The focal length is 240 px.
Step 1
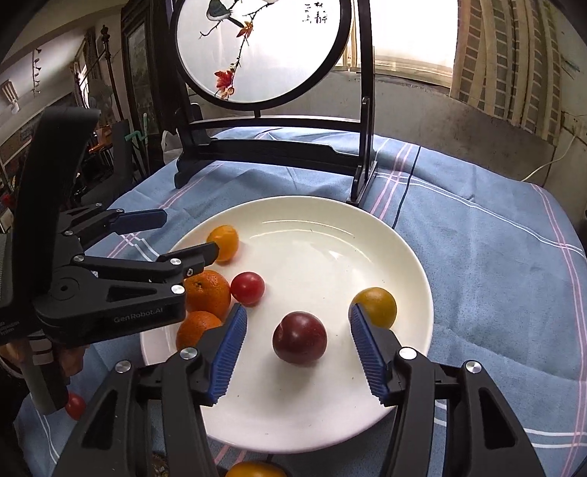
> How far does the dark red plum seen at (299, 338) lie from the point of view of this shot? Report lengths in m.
0.14 m
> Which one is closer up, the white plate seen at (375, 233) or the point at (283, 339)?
The point at (283, 339)
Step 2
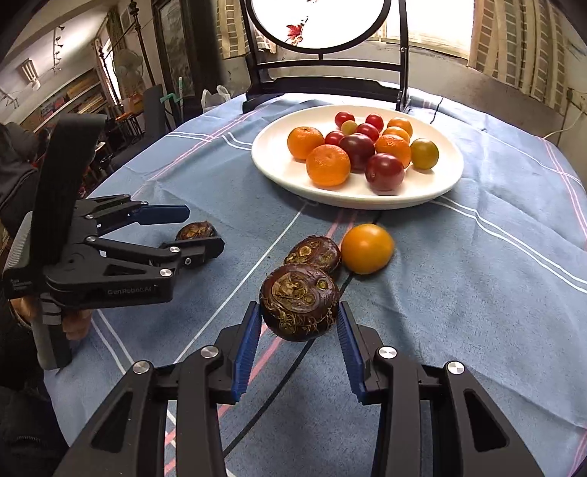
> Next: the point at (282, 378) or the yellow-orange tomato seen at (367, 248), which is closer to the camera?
The point at (282, 378)
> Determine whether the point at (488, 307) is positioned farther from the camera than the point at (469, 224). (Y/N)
N
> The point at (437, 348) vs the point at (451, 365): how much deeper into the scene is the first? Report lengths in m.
0.06 m
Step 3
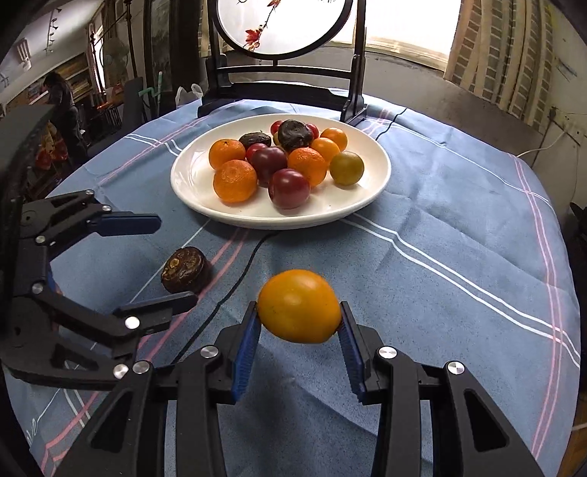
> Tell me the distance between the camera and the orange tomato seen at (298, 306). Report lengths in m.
0.10 m
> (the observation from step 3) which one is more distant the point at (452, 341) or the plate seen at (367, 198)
The plate seen at (367, 198)
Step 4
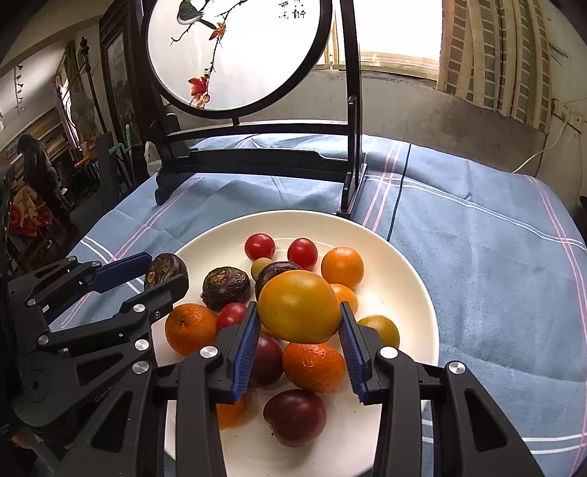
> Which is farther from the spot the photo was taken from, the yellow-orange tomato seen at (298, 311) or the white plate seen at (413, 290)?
The white plate
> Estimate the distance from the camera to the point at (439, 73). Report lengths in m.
0.48 m
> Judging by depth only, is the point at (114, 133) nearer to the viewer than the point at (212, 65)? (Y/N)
N
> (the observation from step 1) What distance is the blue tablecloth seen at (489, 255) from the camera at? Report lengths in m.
0.22 m
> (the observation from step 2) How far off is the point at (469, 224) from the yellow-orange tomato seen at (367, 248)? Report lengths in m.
0.13 m
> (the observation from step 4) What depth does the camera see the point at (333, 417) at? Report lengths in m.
0.13 m
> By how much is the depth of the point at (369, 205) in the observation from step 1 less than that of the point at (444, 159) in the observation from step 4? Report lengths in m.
0.06 m
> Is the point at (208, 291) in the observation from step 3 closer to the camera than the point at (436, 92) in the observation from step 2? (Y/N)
Y
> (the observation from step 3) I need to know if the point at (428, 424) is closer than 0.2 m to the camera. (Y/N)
Y
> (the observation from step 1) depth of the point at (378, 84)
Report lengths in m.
0.75 m
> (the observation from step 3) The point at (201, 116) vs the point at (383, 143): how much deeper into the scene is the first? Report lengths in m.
0.12 m
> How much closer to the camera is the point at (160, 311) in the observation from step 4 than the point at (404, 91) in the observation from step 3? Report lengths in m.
0.69 m
